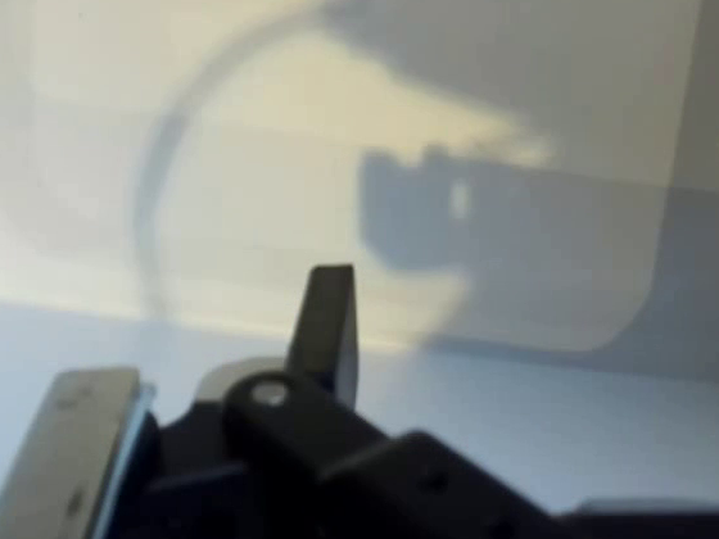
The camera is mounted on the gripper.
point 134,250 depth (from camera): 39.1 centimetres
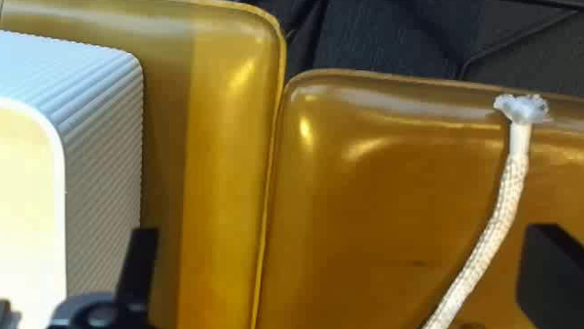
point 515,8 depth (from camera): 121.8 centimetres
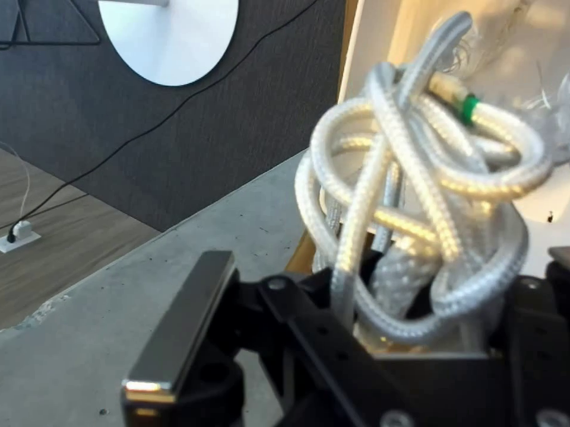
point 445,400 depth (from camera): 8.5 centimetres
